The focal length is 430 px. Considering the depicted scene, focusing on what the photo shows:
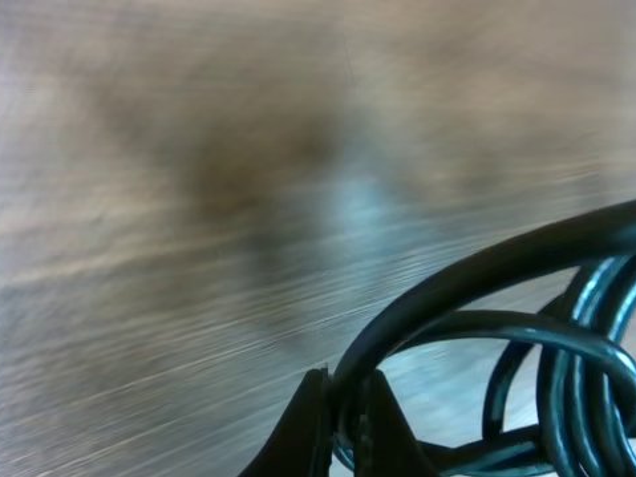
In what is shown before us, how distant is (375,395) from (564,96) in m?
0.23

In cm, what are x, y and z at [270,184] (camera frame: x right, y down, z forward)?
(-1.5, -1.7, 13.6)

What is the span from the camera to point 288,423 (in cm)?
6.9

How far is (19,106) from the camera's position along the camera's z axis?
9.9 centimetres

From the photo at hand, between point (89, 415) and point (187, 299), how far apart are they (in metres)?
0.04

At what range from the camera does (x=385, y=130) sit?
161 mm

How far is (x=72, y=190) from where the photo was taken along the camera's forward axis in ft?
0.35

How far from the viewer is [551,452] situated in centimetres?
10.5

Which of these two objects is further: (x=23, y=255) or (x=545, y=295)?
(x=545, y=295)

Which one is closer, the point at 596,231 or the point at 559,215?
the point at 596,231

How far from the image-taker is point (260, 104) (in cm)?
13.1

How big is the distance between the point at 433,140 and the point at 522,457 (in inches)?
4.68

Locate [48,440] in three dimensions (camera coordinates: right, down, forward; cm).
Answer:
(-6.7, 5.0, 11.0)

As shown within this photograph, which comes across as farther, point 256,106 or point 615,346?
point 256,106

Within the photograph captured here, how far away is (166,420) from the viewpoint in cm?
12.7

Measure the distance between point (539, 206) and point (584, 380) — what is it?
156 mm

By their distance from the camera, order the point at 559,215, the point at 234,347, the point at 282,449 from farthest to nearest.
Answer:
the point at 559,215, the point at 234,347, the point at 282,449

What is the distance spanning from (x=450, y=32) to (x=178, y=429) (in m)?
0.18

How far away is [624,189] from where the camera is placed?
0.30m

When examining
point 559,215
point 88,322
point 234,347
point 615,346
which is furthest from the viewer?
point 559,215

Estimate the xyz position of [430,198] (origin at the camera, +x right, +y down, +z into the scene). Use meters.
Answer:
(0.048, -0.017, 0.180)

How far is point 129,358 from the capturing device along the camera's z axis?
119mm
